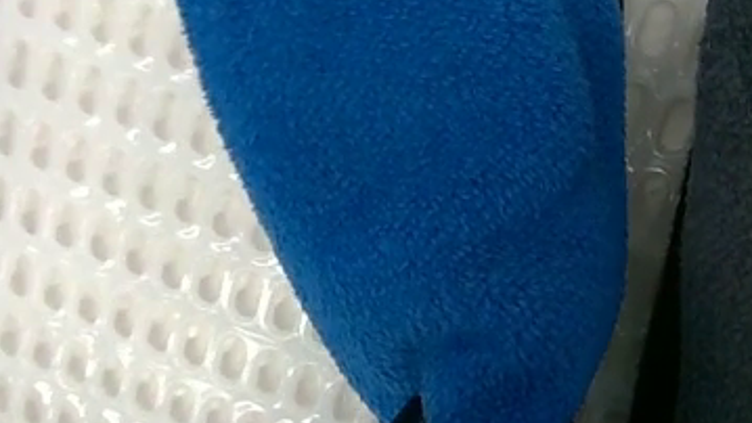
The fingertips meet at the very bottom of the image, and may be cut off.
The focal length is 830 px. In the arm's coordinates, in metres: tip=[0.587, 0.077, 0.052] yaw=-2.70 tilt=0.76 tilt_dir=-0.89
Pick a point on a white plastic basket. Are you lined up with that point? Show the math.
White plastic basket: pixel (65, 354)
Going straight down, the gripper lands at: (486, 420)
Gap right in the image ~ -0.108 m
Gap up in the image ~ 0.003 m
Image right, in the arm's axes = (cos(yaw), sin(yaw)) = (cos(-2.70), sin(-2.70)) = (-0.904, -0.427)
Image up, in the arm's axes = (-sin(yaw), cos(yaw)) = (0.427, -0.904)
Move = gap right * image right + gap up * image up = -0.108 * (-0.904, -0.427) + 0.003 * (0.427, -0.904) = (0.099, 0.043) m
Goal = tip + move = (0.587, 0.077) + (0.099, 0.043) = (0.686, 0.120) m
Distance to move = sqrt(0.099**2 + 0.043**2) = 0.108 m
Lined up (within 0.02 m)? 0.108 >= 0.02, so no
